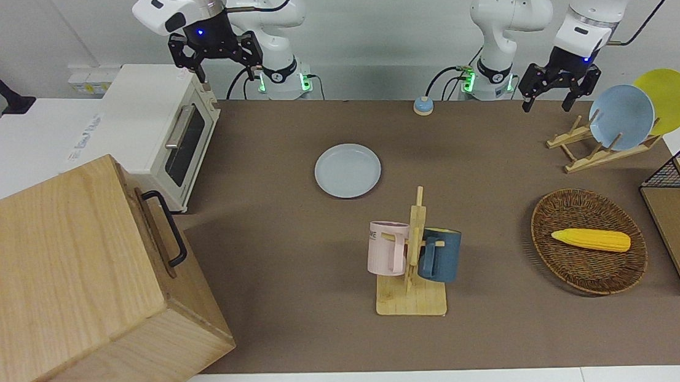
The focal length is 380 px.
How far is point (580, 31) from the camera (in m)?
0.61
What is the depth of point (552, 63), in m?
0.70
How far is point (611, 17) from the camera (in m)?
0.60
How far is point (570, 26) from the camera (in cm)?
62.2
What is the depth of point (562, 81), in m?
0.72
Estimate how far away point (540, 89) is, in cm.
73.5
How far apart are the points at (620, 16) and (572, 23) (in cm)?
7.1
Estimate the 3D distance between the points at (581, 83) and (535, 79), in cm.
12.6
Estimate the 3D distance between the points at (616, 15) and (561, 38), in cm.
9.0
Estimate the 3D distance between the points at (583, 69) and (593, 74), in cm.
6.5
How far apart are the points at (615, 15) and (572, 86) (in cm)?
16.0
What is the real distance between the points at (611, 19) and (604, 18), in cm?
1.8
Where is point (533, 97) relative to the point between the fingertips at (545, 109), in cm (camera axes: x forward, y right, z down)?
-4.6, -4.2, -1.6
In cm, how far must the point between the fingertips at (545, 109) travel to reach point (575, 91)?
7.0
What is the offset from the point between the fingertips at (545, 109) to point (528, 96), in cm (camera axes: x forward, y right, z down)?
-4.5, -5.1, -1.9
